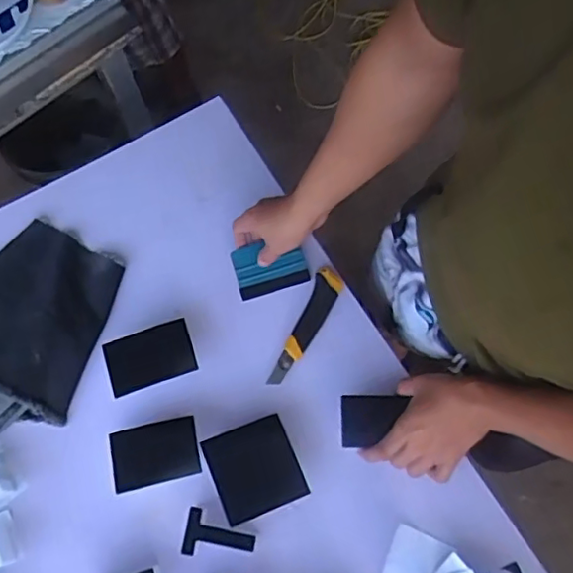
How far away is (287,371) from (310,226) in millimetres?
198

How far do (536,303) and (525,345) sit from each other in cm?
6.1

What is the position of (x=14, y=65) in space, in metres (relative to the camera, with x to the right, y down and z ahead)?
(-0.432, -0.350, 0.937)

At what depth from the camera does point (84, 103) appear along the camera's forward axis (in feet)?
4.98

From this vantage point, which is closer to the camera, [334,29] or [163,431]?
[163,431]

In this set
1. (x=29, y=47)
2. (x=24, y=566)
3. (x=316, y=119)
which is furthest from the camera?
(x=316, y=119)

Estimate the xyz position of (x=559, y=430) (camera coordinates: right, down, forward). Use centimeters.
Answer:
(24.0, 12.7, 54.4)

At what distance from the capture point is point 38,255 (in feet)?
2.75

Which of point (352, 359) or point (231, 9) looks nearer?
point (352, 359)

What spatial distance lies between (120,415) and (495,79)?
23.95 inches

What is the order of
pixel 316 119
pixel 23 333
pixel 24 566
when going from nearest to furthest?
pixel 24 566 → pixel 23 333 → pixel 316 119

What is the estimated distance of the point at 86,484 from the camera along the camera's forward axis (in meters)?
0.75

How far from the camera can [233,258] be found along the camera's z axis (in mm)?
833

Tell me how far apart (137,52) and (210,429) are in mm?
985

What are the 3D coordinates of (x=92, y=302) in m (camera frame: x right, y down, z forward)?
(-0.267, 0.022, 0.825)

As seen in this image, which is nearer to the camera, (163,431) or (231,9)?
(163,431)

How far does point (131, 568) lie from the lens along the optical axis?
723mm

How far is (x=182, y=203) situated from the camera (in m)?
0.85

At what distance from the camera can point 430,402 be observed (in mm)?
677

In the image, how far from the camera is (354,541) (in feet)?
2.37

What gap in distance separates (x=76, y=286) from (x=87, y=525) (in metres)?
0.31

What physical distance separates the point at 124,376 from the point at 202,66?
125.4 centimetres

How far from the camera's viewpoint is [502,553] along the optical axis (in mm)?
715
